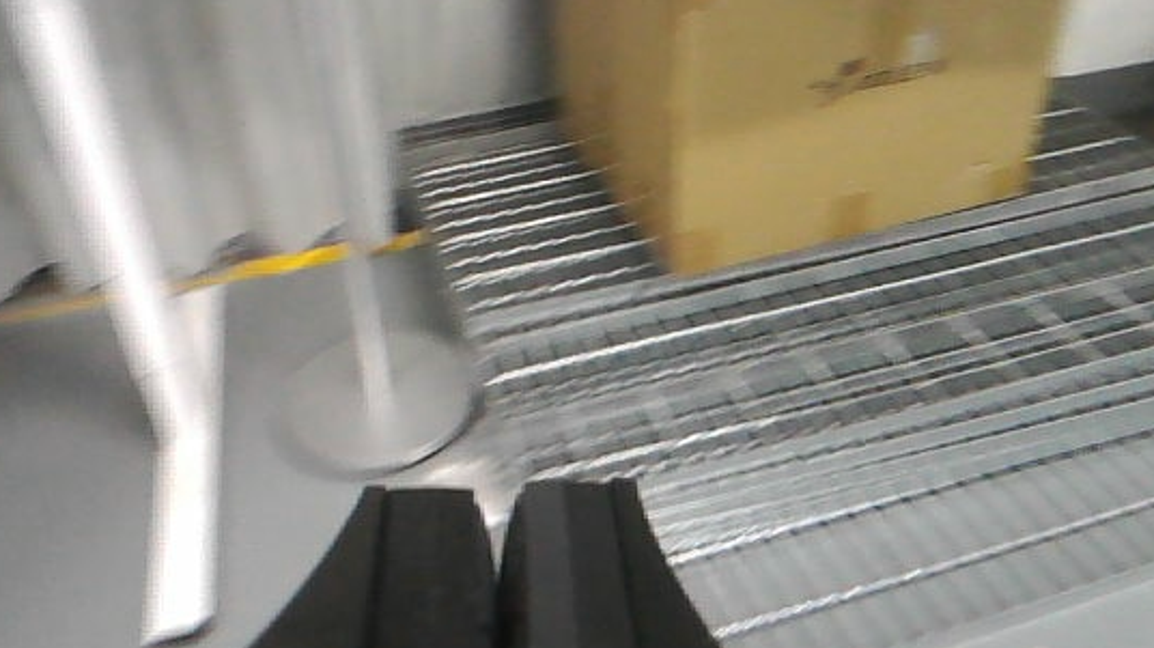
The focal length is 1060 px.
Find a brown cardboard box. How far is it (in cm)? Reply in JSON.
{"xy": [810, 7], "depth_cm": 111.3}
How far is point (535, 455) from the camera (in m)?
1.159
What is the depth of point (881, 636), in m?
1.091
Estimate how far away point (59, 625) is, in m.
1.193
